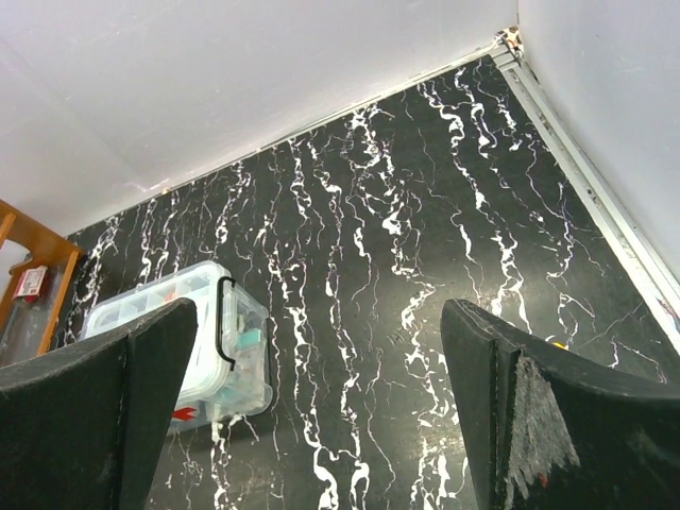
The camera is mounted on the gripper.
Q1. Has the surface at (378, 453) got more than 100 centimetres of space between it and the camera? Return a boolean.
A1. False

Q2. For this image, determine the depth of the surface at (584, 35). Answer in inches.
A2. ~19.0 inches.

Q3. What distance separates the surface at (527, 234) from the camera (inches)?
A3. ~20.3 inches.

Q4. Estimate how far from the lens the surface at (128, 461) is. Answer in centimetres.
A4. ~9.8 centimetres.

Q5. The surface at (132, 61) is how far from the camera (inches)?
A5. ~27.6 inches.

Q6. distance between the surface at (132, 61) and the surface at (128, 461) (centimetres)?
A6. ~77.6 centimetres.

